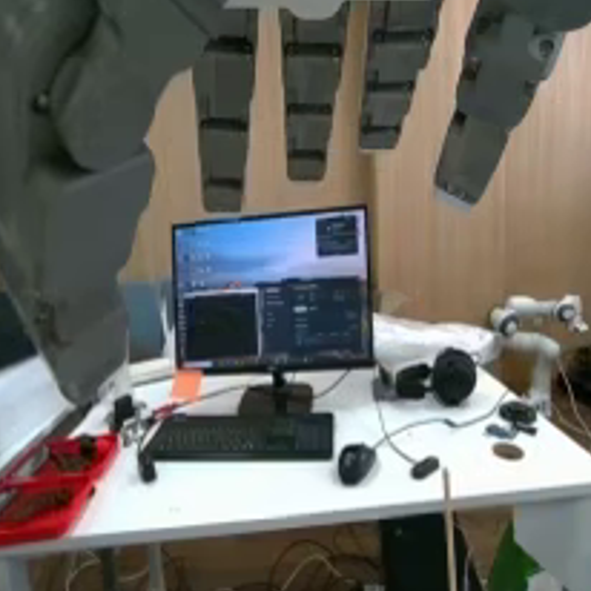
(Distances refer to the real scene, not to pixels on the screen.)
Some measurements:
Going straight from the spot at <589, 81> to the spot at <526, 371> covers 1.50 m.
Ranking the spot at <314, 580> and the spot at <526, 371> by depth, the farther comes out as the spot at <526, 371>.
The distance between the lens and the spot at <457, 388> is 1.00 m.
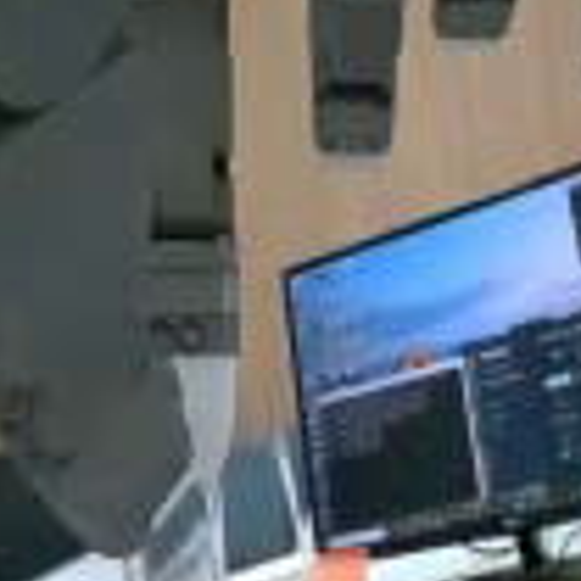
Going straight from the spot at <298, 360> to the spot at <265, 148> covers 1.85 m.
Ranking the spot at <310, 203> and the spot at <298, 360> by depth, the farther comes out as the spot at <310, 203>.
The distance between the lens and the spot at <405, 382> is 1.03 m.
